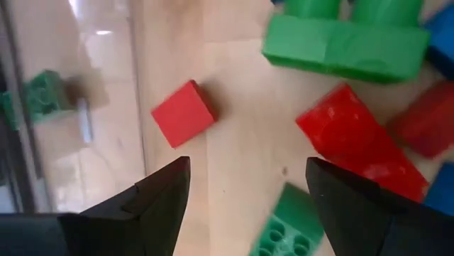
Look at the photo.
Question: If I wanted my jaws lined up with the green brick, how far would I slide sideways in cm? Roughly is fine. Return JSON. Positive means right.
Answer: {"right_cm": 4}

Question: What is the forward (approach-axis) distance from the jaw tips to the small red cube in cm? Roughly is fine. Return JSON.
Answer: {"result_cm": 4}

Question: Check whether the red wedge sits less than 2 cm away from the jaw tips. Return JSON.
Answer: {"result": false}

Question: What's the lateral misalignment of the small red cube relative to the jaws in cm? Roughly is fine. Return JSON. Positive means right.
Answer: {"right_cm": -4}

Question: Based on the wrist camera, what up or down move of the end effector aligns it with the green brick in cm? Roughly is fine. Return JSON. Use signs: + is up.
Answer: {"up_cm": 6}

